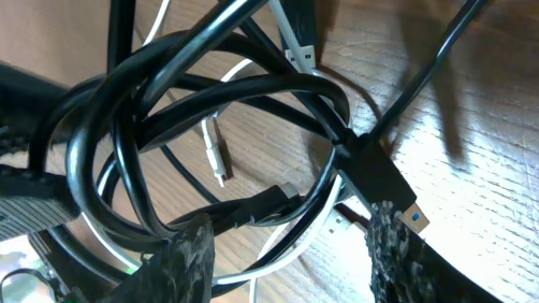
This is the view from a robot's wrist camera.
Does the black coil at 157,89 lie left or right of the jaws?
left
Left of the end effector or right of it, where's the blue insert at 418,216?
right
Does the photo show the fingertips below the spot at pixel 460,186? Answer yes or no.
yes
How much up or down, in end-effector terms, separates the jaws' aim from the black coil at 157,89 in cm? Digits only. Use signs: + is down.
-4.3
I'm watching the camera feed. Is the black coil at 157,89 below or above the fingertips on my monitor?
above
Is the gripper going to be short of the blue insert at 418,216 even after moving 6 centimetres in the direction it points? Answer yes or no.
no
